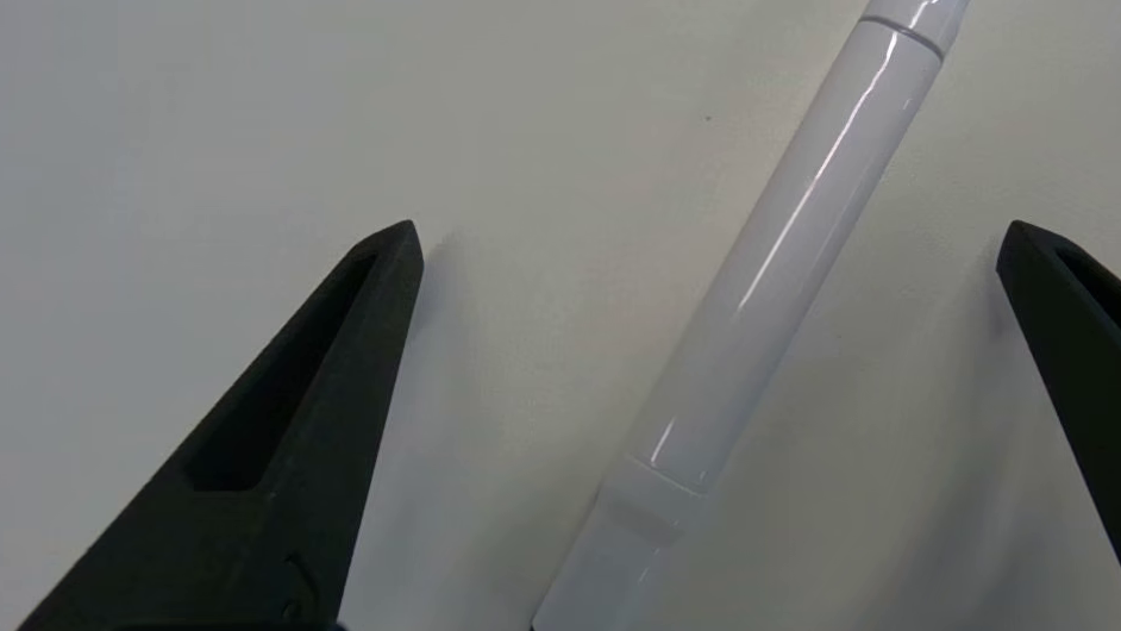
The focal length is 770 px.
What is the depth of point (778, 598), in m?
0.13
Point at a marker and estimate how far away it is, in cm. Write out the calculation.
Pixel: (764, 287)
Endpoints: (735, 244), (817, 289)
Size in the image = √((817 − 735)² + (289 − 244)²) = 94 px
True size ≈ 1.7 cm
Distance = focal length × true size / size in the image = 770 × 1.7 / 94 = 13.9 cm
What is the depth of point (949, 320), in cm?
13.5
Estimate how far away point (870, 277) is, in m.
0.14
